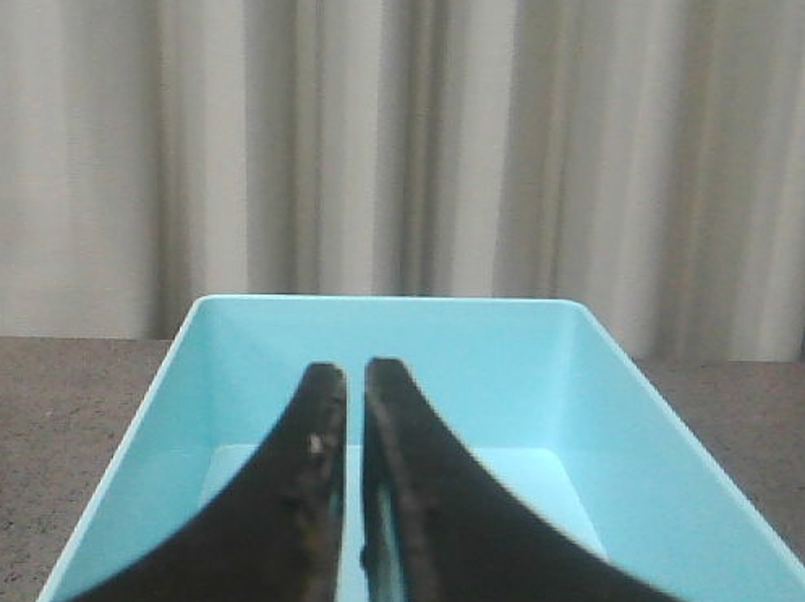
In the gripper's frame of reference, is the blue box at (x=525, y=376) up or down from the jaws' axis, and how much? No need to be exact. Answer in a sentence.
Move 19 cm down.
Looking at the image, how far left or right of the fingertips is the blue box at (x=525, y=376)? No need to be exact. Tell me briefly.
For the blue box at (x=525, y=376): 11 cm right.
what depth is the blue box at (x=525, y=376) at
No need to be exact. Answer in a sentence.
It's roughly 50 cm from the lens.
